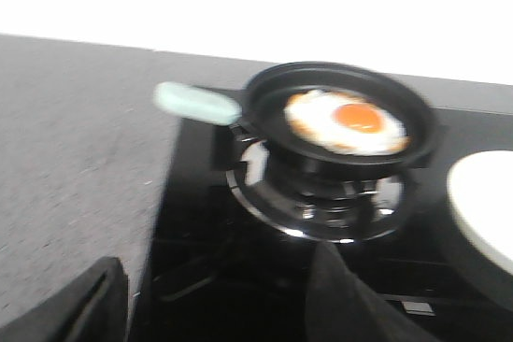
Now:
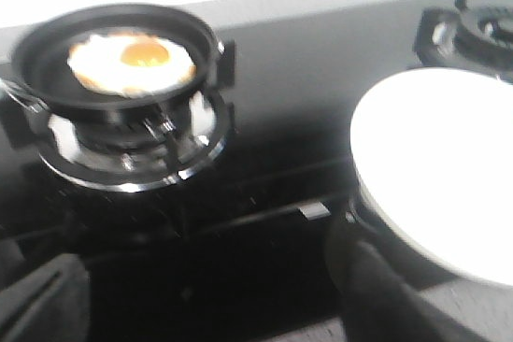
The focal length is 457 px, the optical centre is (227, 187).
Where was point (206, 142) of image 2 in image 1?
[389, 212]
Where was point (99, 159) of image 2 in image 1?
[280, 199]
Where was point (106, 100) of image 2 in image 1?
[311, 149]
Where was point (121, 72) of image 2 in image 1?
[332, 127]
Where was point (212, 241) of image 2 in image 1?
hidden
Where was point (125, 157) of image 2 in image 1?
[308, 205]
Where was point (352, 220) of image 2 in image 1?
out of view
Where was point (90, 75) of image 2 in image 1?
[302, 122]
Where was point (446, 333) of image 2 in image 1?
on the gripper
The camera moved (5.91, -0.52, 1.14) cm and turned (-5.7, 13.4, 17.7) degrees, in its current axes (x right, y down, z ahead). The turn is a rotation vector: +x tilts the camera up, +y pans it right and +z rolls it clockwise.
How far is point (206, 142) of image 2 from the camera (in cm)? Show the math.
In image 1: (389, 212)
Lens distortion: small
Corrected for the turn = (389, 212) rotated by (5.7, -13.4, -17.7) degrees = (271, 135)
Parallax in x = 271 - 206 = 65 px
Pixels from centre = 271 - 227 = 44 px
Depth = (focal length × move right - pixels from centre × move ahead) / parallax = (457 × 5.91 - 44 × 1.14) / 65 = (2700.87 - 50.16) / 65 = 2650.71 / 65 = 40.8 cm
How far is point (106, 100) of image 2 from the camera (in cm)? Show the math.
In image 1: (311, 149)
Lens distortion: small
Corrected for the turn = (311, 149) rotated by (5.7, -13.4, -17.7) degrees = (183, 96)
Parallax in x = 183 - 106 = 77 px
Pixels from centre = 183 - 227 = -44 px
Depth = (focal length × move right - pixels from centre × move ahead) / parallax = (457 × 5.91 - (-44) × 1.14) / 77 = (2700.87 - (-50.16)) / 77 = 2751.03 / 77 = 35.7 cm
